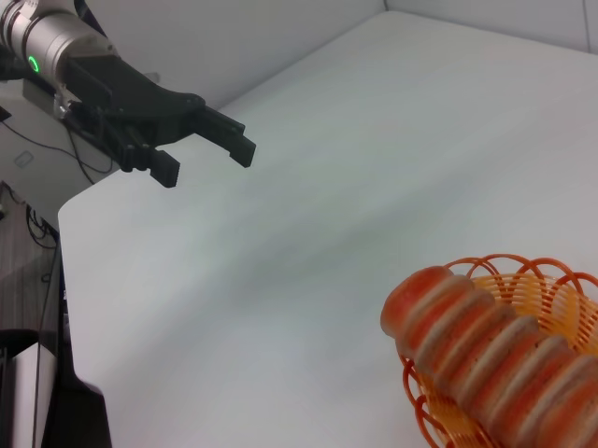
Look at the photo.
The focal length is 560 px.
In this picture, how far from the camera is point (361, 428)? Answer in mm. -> 356 millimetres
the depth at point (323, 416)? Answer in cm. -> 37.4 centimetres
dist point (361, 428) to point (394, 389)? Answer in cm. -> 3.3 centimetres
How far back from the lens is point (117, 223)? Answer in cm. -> 72.7 centimetres
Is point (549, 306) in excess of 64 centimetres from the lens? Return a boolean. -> false
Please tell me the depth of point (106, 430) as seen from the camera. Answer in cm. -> 48.3 centimetres
